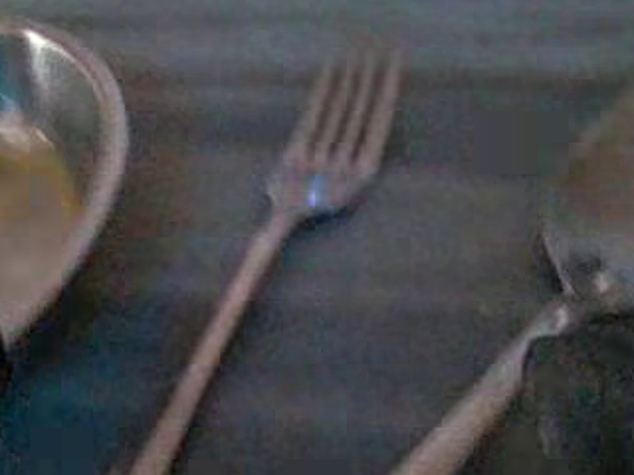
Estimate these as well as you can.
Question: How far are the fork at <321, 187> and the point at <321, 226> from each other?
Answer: Looks like 0.011 m.

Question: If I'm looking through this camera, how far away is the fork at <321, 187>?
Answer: It's 0.181 m away.

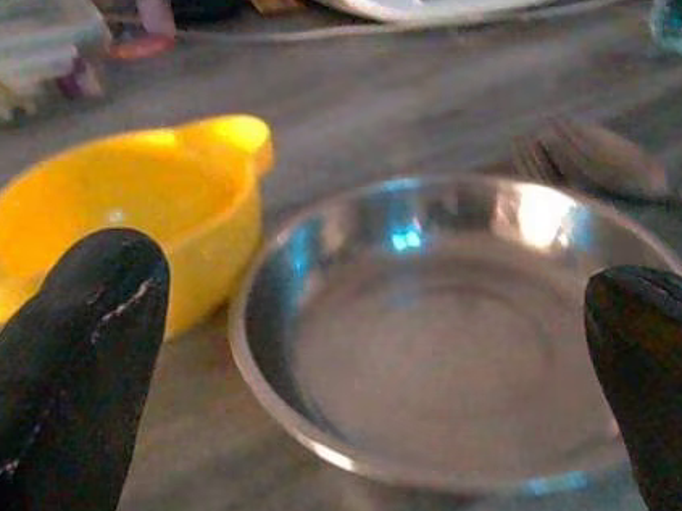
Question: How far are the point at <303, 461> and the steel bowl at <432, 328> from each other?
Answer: Looks like 0.076 m.

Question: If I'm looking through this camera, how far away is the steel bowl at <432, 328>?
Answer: It's 0.255 m away.

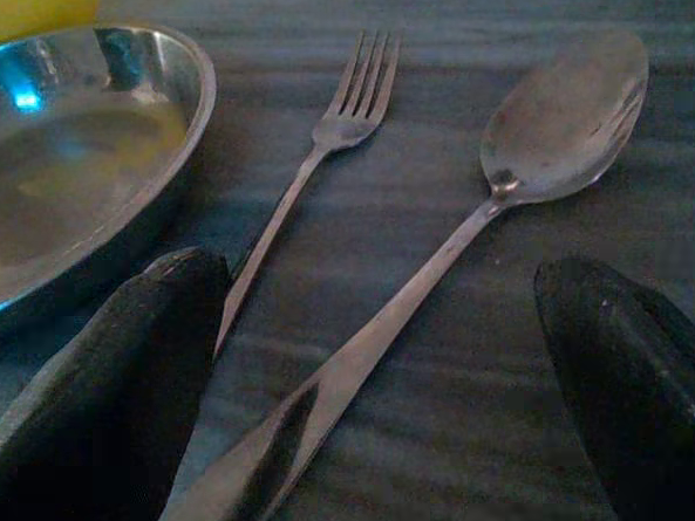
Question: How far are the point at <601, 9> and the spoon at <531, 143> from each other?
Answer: Looks like 0.089 m.

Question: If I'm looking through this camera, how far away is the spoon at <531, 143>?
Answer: It's 0.142 m away.

